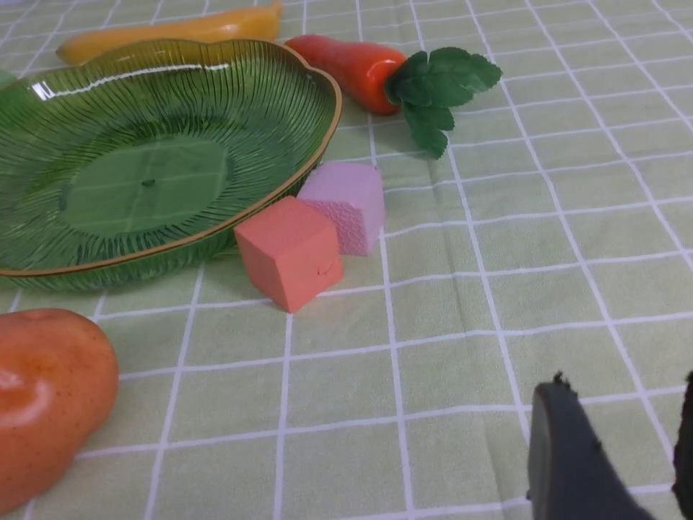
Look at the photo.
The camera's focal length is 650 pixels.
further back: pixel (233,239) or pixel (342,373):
pixel (233,239)
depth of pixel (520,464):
238 mm
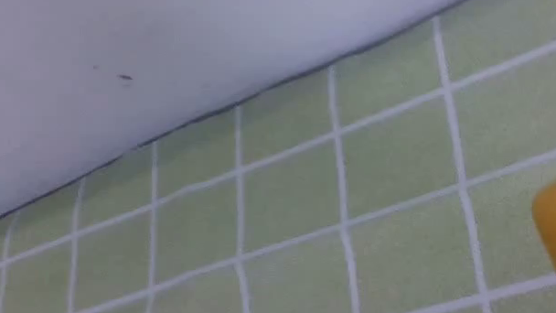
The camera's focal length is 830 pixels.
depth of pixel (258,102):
362 mm
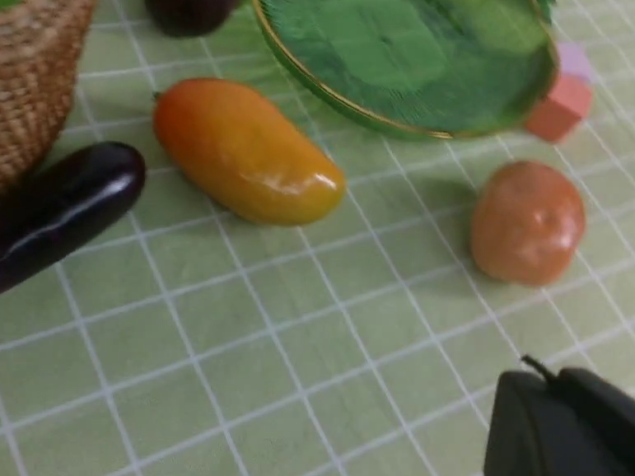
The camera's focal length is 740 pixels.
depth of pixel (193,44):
474 mm
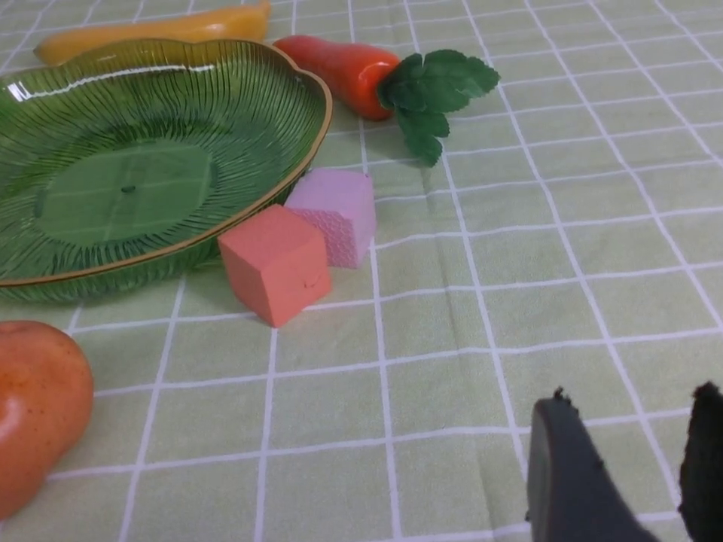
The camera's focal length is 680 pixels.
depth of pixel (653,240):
330 mm
